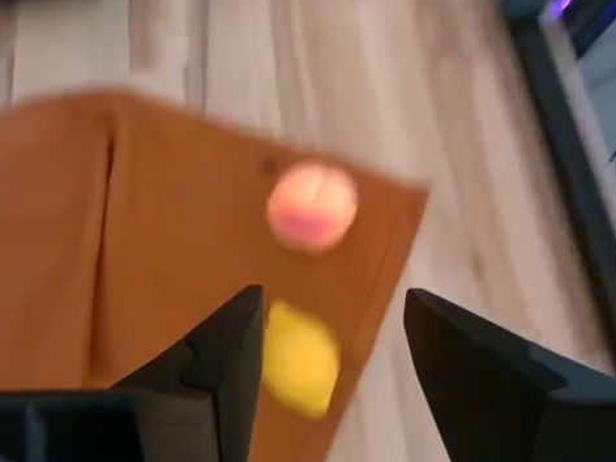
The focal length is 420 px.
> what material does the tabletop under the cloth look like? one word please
wood
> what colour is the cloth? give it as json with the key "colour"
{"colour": "brown"}
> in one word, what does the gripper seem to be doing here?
grasping
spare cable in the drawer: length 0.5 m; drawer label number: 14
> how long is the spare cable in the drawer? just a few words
0.5 m long
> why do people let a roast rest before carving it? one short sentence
resting helps the meat hold onto its juices when it's cut.
> Determine whether the yellow lemon at 298,358 is positioned farther from the camera than the point at 372,324. (Y/N)
N.
> In terms of depth, which comes first from the camera: the point at 589,158 or the red-yellow round fruit at 313,205? Reply in plain English.
Going with the red-yellow round fruit at 313,205.
